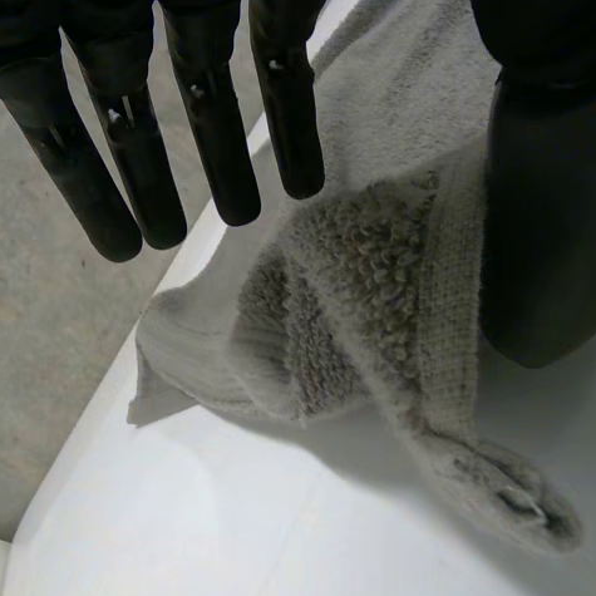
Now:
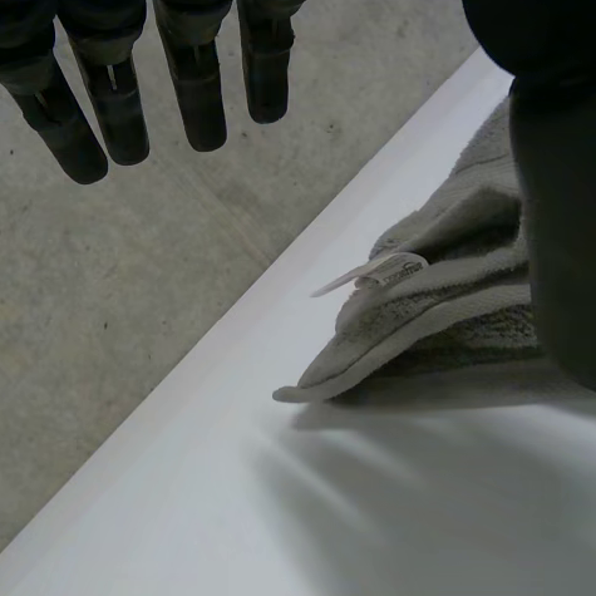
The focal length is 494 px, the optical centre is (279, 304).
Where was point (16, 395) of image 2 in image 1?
[19, 342]
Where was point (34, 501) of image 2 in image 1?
[61, 430]
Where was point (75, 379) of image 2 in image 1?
[68, 317]
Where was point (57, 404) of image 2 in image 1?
[57, 343]
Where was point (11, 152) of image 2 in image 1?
out of view
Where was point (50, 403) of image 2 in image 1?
[51, 343]
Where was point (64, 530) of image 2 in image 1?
[92, 437]
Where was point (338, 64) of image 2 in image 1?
out of view
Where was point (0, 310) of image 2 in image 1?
out of view
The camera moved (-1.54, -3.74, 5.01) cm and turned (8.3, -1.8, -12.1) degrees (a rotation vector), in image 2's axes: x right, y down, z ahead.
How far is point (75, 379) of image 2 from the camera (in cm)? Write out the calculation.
Same point in image 1: (68, 317)
Lens distortion: small
Without the rotation = (68, 317) rotated by (-8.3, 1.8, 12.1) degrees = (79, 345)
Disparity in y = 345 - 379 = -34 px
Pixels from centre = 345 - 304 = 41 px
Depth = (focal length * move down - pixels from centre * move ahead) / disparity = (494 * (-3.74) - 41 * 5.01) / (-34) = (-1847.56 - 205.41) / (-34) = -2052.97 / (-34) = 60.4 cm
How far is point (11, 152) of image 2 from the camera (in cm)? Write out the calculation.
Same point in image 1: out of view, so can't triangulate
Depth by eye ≈ 56.5 cm
